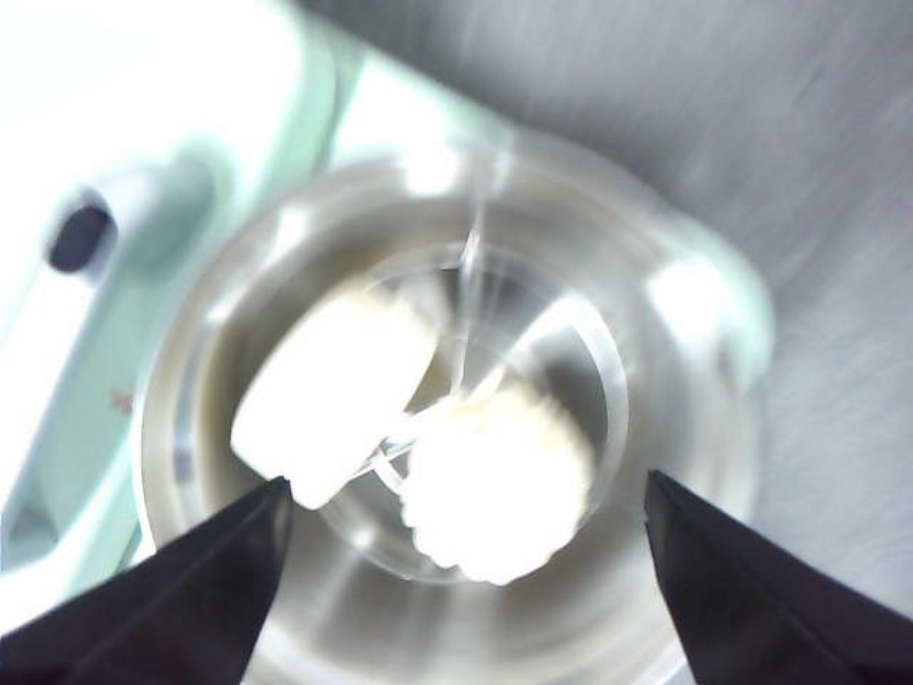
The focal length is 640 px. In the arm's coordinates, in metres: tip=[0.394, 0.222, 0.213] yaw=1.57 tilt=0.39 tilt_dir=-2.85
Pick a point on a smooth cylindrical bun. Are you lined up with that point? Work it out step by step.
Smooth cylindrical bun: pixel (335, 388)
Where the gripper would land: (493, 446)
Offset right in the image ≈ -0.041 m
Offset up in the image ≈ 0.016 m
Image right, in the arm's axes = (cos(yaw), sin(yaw)) = (cos(1.57), sin(1.57)) = (0.001, 1.000)
Image up, in the arm's axes = (-sin(yaw), cos(yaw)) = (-1.000, 0.001)
Move = offset right × image right + offset up × image up = -0.041 × (0.001, 1.000) + 0.016 × (-1.000, 0.001) = (-0.016, -0.041) m
Target = tip + move = (0.394, 0.222) + (-0.016, -0.041) = (0.378, 0.181) m
Distance to move = √((-0.016)² + (-0.041)²) = 0.044 m
Lined up (within 0.02 m)? 0.044 ≥ 0.02, so no
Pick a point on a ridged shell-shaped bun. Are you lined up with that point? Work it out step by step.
Ridged shell-shaped bun: pixel (497, 483)
Where the gripper would land: (493, 446)
Offset right in the image ≈ 0.002 m
Offset up in the image ≈ -0.010 m
Image right, in the arm's axes = (cos(yaw), sin(yaw)) = (cos(1.57), sin(1.57)) = (0.001, 1.000)
Image up, in the arm's axes = (-sin(yaw), cos(yaw)) = (-1.000, 0.001)
Move = offset right × image right + offset up × image up = 0.002 × (0.001, 1.000) + (-0.010) × (-1.000, 0.001) = (0.010, 0.002) m
Target = tip + move = (0.394, 0.222) + (0.010, 0.002) = (0.404, 0.224) m
Distance to move = √(0.010² + 0.002²) = 0.010 m
Lined up (within 0.02 m)? 0.010 < 0.02, so yes
